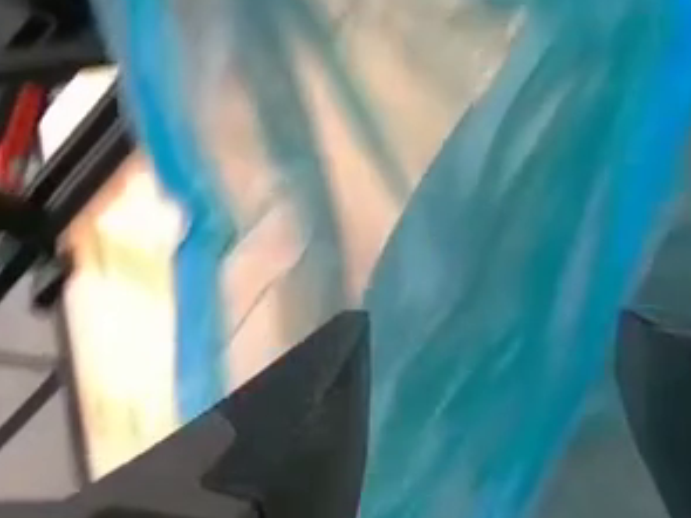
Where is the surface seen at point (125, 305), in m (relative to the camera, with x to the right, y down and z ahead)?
(-0.170, 0.036, 0.613)

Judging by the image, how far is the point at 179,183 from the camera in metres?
0.27

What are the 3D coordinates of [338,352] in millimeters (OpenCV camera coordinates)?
(-1, 11, 92)

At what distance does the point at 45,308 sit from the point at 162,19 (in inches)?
19.66

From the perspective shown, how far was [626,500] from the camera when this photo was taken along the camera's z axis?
11.87 inches

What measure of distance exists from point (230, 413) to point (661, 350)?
0.05 metres

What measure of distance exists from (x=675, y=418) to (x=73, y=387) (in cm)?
60.1

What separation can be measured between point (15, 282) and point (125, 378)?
22.2cm

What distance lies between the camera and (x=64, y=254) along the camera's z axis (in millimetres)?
700

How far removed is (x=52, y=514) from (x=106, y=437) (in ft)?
1.85

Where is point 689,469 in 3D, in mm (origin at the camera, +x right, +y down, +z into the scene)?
(37, 23, 80)

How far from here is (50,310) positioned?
689 mm

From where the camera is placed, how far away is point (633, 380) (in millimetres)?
97

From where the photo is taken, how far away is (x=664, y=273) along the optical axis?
0.33 meters

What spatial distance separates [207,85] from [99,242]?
44.6cm

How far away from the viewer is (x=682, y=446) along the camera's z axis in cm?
8.1

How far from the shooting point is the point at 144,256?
0.62 metres

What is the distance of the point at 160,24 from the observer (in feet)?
0.83
